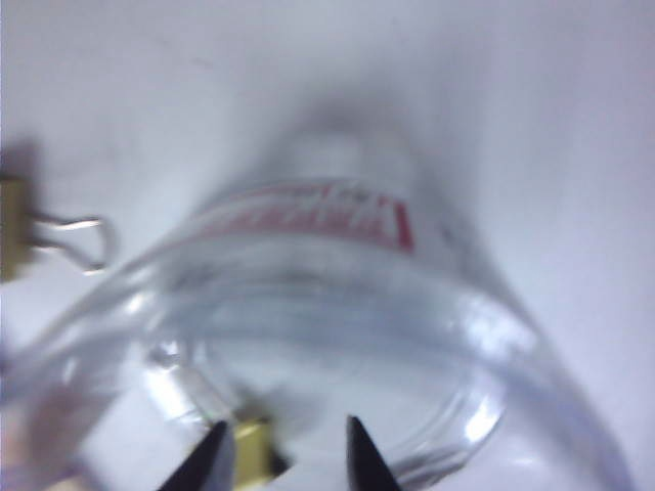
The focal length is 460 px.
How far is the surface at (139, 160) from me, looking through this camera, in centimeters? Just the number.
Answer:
10.4
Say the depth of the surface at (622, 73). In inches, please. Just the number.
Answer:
3.6
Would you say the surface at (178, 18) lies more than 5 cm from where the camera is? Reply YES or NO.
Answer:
YES.
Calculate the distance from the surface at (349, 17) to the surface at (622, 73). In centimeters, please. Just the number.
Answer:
5.4
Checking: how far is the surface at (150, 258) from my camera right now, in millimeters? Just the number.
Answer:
112
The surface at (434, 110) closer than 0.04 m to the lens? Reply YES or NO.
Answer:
NO.
